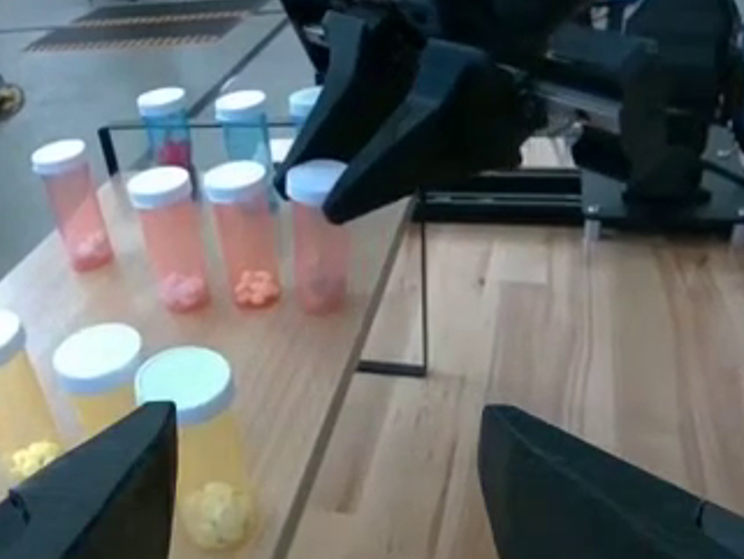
In top-left-origin pixel coordinates, would checking whether the y of the white cap at pixel (184, 376) is below the y of the pink medicine bottle at pixel (158, 186) numerically return true?

no

Would rotating the camera to the right push the pink medicine bottle at pixel (158, 186) further from the centre of view?

yes

After turning the picture upside down, would the white cap at pixel (184, 376) end up nearer the top edge than the pink medicine bottle at pixel (158, 186)?

yes

Would the pink medicine bottle at pixel (158, 186) take up more of the picture if it were relocated to the white cap at pixel (184, 376)'s position?

yes

